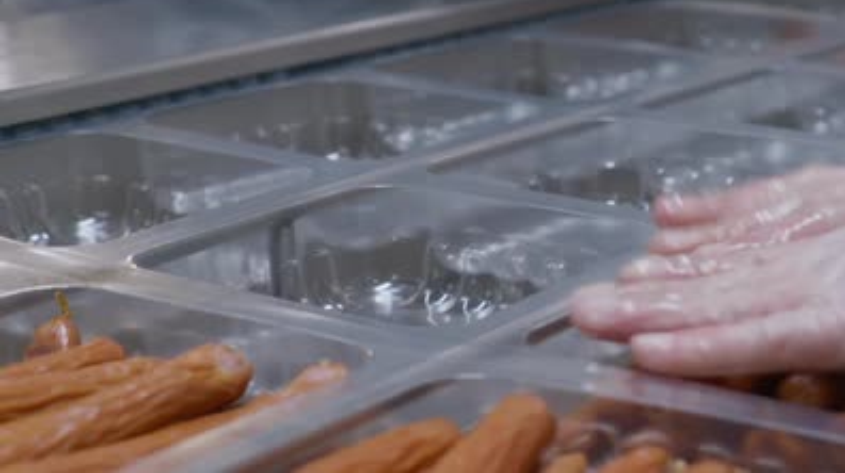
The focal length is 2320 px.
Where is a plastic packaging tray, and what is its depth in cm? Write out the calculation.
Pixel: (404, 254)
Edges: (135, 258), (639, 250)
Size in pixels = √((639 − 135)² + (258 − 250)²) = 504 px
True size ≈ 22.0 cm
Distance from the camera = focal length × true size / size in pixels = 2320 × 22.0 / 504 = 101.3 cm
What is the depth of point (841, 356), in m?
0.80
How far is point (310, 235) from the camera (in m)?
1.02
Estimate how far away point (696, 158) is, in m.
1.18
